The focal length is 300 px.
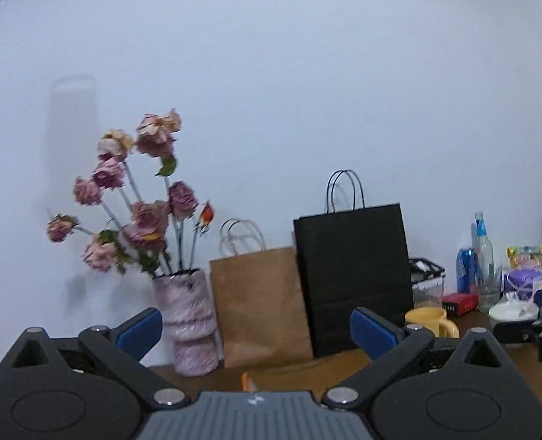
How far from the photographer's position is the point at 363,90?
0.793m

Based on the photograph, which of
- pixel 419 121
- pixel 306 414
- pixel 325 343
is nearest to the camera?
pixel 306 414

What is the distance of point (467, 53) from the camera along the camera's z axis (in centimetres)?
84.3

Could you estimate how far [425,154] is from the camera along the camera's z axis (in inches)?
31.18

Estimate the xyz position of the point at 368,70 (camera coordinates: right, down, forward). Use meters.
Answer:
(0.305, -0.464, 0.800)

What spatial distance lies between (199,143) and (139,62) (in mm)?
359

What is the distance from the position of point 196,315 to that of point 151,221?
231 mm

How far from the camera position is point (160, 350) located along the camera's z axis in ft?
2.270

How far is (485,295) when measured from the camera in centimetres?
64.6

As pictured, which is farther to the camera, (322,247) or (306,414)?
(322,247)

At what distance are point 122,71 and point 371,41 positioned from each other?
2.614ft

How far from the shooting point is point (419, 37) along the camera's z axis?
2.720 ft

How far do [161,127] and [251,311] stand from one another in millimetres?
446

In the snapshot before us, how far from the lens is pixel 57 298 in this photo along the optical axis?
0.687 m

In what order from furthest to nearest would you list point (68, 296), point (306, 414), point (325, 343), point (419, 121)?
point (419, 121), point (68, 296), point (325, 343), point (306, 414)

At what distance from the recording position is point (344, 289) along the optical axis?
0.634 m

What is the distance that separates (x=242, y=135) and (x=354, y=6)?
0.658 metres

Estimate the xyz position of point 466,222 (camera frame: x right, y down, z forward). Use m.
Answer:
(0.619, 0.000, 0.788)

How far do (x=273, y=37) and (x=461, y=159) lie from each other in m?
0.701

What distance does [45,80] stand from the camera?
0.730 metres

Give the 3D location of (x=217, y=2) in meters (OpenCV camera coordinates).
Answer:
(-0.169, -0.737, 0.789)

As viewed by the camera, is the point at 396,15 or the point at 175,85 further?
the point at 396,15
